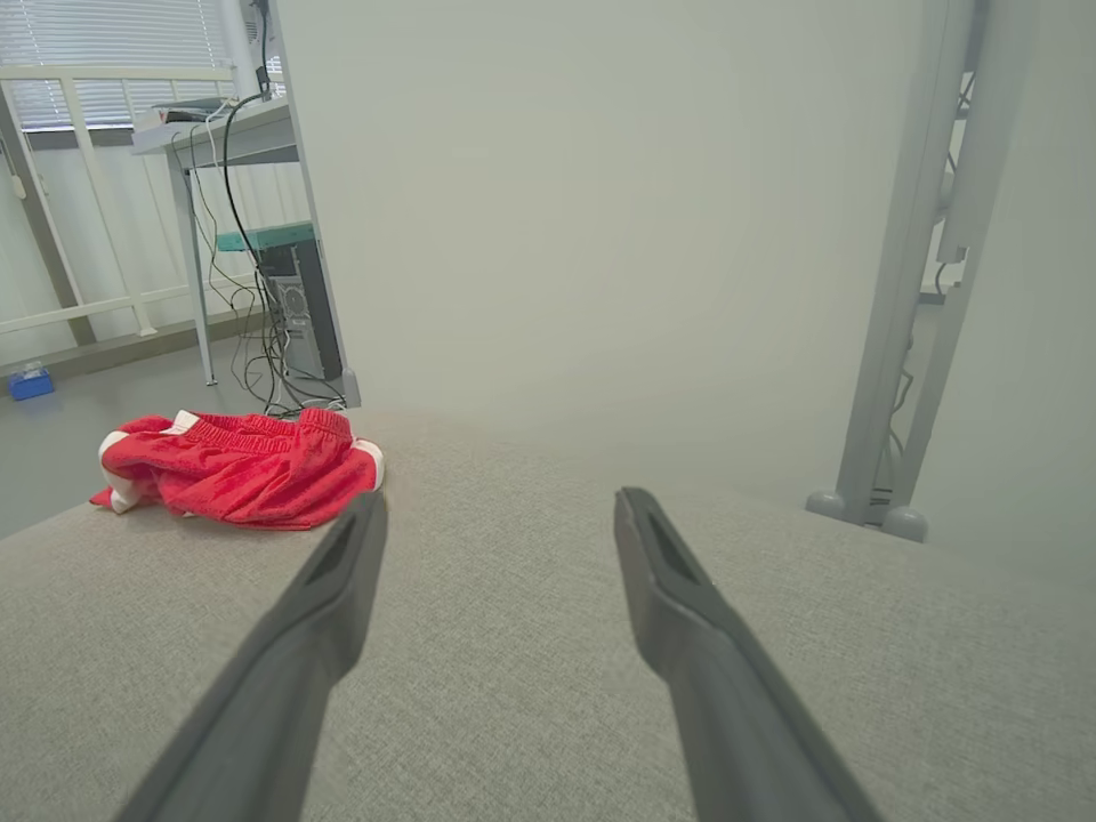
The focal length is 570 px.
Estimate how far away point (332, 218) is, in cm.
106.3
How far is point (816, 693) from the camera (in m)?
0.232
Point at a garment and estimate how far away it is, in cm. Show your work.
Position in the image: (242, 468)
Edges: (102, 469), (385, 469)
Size in pixels = 385 - 102 = 283 px
Physical size: about 20.0 cm
Depth = focal length * physical size / size in pixels = 570 * 20.0 / 283 = 40.3 cm
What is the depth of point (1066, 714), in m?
0.214
